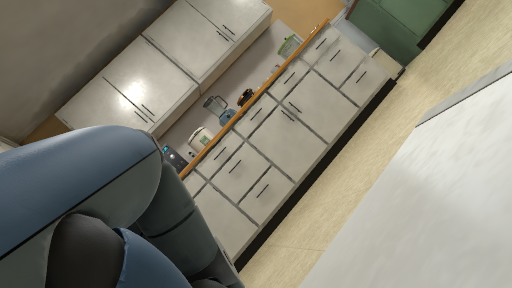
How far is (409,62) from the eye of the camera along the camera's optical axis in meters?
4.47

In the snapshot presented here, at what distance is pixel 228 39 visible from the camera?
162.26 inches

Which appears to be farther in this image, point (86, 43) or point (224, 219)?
point (86, 43)

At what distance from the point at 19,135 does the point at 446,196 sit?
4.31 m

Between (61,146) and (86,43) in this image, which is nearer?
(61,146)

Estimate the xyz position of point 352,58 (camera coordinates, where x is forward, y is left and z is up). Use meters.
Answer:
(3.883, -0.898, 0.795)

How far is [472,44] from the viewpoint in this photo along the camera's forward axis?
1986 mm

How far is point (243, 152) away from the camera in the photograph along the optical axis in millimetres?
3591

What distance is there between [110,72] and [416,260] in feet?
13.02

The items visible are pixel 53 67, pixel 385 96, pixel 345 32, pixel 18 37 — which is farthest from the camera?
pixel 345 32

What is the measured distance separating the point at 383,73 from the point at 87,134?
398.0 cm

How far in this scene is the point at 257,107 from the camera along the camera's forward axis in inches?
145.44

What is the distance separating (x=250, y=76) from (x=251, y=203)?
1.51 metres

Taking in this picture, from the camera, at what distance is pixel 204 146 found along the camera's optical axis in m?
3.70

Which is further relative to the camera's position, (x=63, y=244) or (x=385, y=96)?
(x=385, y=96)

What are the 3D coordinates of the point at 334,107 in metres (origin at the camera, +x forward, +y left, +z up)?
(3.757, -0.707, 0.329)

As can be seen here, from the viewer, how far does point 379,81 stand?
151.72 inches

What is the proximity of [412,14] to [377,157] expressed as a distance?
2812mm

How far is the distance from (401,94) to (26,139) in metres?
3.46

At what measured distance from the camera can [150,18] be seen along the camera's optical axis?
4.41 meters

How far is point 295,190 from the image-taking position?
362.9cm

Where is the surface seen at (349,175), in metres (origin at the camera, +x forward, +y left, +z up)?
(2.239, -0.502, -0.169)

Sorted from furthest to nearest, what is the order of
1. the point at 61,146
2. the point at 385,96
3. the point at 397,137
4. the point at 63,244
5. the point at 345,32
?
the point at 345,32 > the point at 385,96 > the point at 397,137 > the point at 61,146 > the point at 63,244
